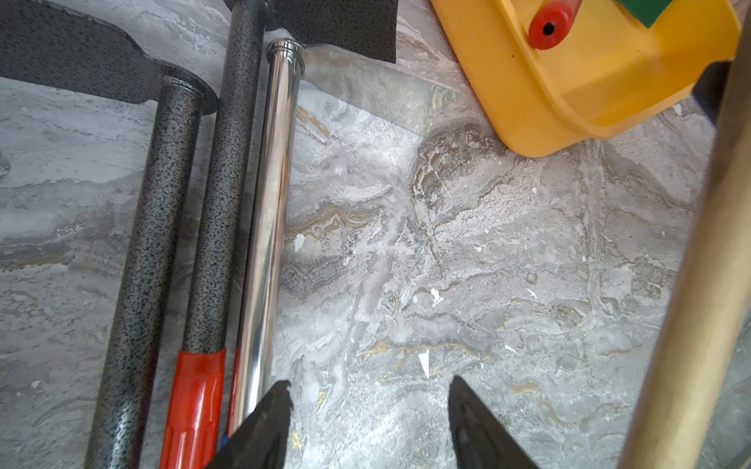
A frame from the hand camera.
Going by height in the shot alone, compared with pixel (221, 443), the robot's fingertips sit higher.
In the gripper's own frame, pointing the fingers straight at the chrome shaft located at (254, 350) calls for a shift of 6.6 centimeters left and 3.4 centimeters down.
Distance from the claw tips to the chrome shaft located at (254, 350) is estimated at 8.7 centimeters.
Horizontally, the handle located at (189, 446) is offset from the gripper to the left.
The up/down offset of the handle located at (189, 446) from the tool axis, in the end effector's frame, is 6.2 centimeters down.
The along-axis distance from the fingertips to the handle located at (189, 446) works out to 1.4 centimeters.
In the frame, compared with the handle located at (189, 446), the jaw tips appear higher.
